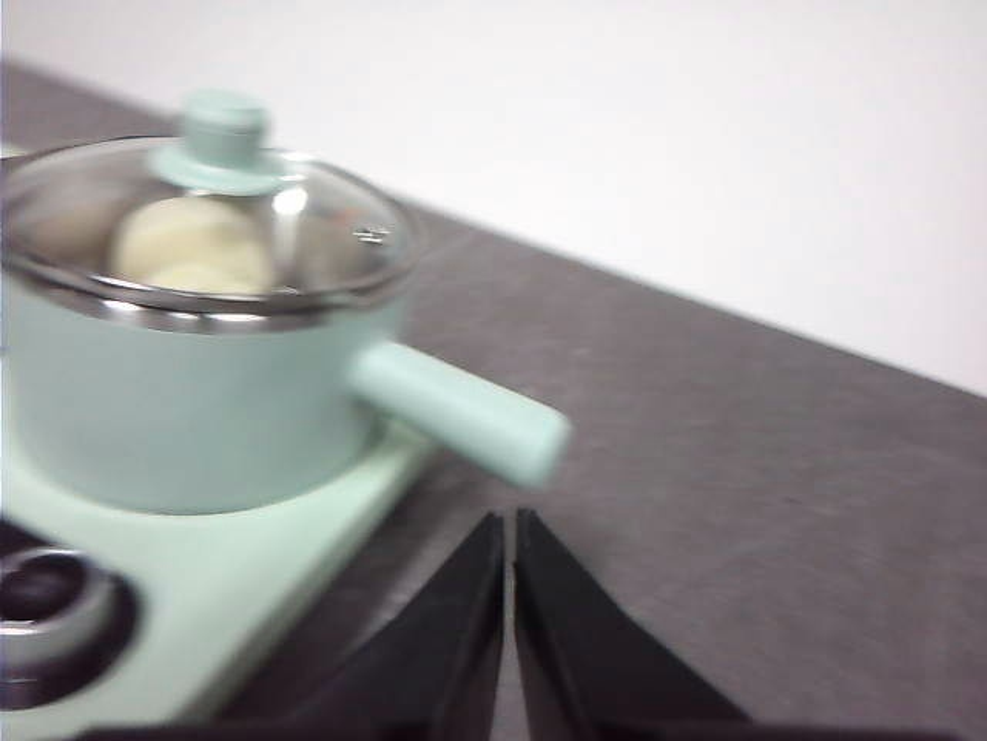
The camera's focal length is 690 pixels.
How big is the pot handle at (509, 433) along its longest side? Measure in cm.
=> Estimated 8.3 centimeters.
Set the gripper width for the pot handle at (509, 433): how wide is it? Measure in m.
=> Maybe 0.027 meters.
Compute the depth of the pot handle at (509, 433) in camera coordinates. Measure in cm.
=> The depth is 24.0 centimeters.
